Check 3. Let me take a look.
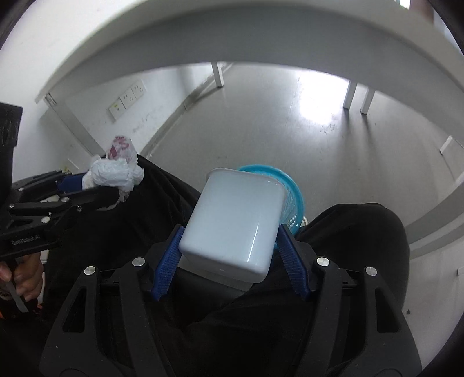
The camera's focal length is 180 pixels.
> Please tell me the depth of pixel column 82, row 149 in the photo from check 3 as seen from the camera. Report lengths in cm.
57.0 cm from the camera.
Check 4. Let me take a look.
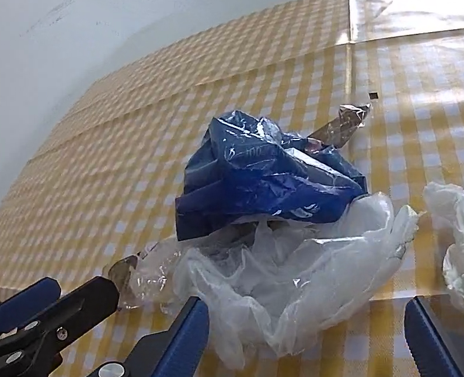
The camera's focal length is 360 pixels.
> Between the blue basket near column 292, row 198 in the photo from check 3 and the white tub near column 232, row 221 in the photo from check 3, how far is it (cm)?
I'd say 45.4 cm.
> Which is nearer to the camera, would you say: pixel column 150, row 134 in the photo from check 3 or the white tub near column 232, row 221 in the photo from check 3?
That's the white tub near column 232, row 221 in the photo from check 3.
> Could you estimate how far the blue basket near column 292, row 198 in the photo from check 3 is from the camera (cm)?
About 51.2 cm.
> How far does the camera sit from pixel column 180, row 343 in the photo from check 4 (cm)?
About 9.1 cm.
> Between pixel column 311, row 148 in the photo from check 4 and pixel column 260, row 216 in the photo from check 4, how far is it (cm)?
That's roughly 4.4 cm.
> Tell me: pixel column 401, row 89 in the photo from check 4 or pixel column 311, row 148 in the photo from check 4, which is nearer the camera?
Pixel column 311, row 148 in the photo from check 4, I think.
